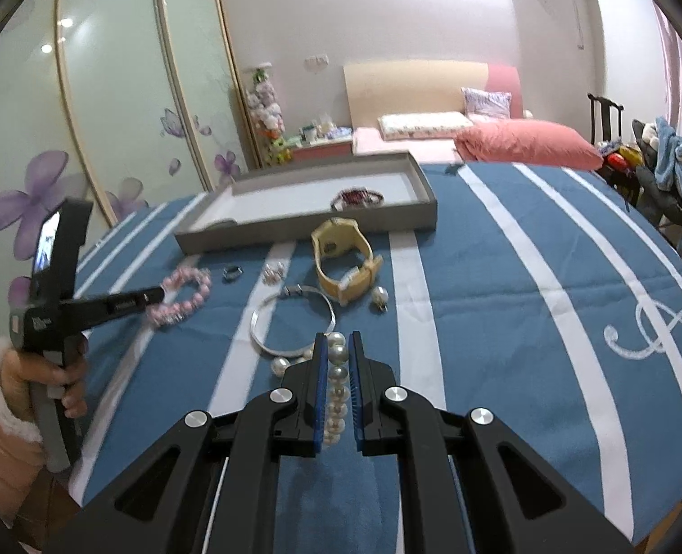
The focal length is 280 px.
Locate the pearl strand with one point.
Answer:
[336,385]

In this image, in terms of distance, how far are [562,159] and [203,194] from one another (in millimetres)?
1376

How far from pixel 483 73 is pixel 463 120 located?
1.914 feet

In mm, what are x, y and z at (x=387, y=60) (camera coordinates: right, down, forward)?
(366, -1679, 1654)

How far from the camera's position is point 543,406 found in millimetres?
126

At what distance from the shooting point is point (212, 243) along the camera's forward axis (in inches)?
12.55

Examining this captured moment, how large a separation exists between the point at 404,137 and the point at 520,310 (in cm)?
175.1

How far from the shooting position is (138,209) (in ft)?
3.303

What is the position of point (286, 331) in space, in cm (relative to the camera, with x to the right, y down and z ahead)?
(-4.3, 4.2, 21.3)

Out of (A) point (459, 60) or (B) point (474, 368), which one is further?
(A) point (459, 60)

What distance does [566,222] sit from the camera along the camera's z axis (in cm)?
26.2

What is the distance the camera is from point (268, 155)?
2099mm

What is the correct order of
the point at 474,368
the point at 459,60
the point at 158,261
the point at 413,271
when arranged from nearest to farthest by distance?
the point at 474,368 → the point at 413,271 → the point at 158,261 → the point at 459,60

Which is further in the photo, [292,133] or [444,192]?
[292,133]

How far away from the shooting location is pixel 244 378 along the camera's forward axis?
7.19 inches

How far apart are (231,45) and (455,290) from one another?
8.416 feet

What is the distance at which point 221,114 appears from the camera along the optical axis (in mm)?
1639

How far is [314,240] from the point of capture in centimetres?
24.9
